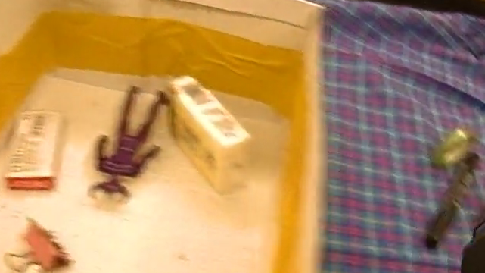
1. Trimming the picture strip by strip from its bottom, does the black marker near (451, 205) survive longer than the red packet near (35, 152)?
No
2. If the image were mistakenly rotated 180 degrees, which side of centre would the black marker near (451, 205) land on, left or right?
Left
